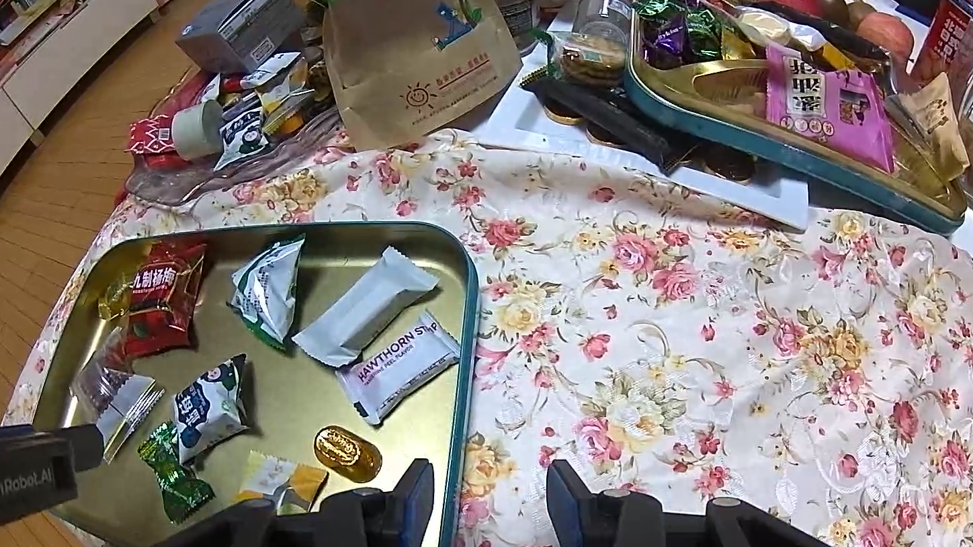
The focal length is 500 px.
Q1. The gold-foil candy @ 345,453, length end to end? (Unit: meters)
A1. About 0.039m, I think.

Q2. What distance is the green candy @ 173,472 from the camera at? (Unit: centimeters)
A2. It's 24.8cm away.

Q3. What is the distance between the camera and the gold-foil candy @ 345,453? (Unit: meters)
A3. It's about 0.248m away.

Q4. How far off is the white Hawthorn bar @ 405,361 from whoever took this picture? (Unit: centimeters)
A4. Maybe 26.8cm.

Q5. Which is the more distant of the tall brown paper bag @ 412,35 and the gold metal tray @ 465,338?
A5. The tall brown paper bag, it's more distant.

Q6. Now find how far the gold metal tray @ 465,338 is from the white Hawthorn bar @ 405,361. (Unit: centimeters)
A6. Somewhere around 3.9cm.

